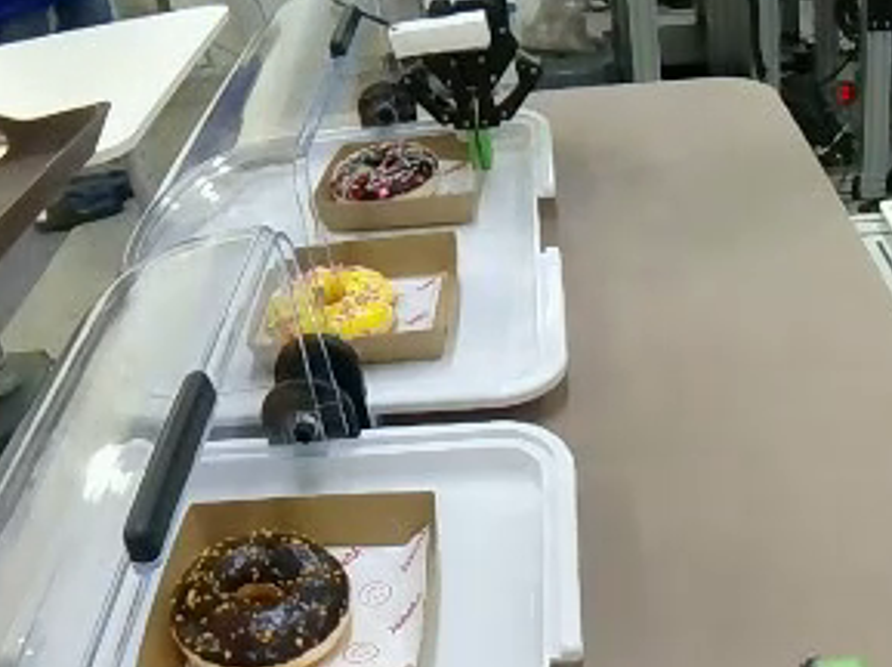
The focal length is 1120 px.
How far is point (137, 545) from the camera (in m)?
0.35
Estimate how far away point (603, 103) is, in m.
1.06
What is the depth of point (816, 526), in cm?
58.1
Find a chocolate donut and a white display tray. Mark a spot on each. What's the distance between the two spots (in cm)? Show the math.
Chocolate donut: pixel (263, 600), depth ≈ 55.7 cm
White display tray: pixel (504, 356), depth ≈ 73.1 cm
Offset across the image ≈ 18.9 cm
Depth offset = 73.1 - 55.7 = 17.4 cm
Straight-line distance = sqrt(offset across the image^2 + depth offset^2) = sqrt(18.9^2 + 17.4^2) = 25.7 cm
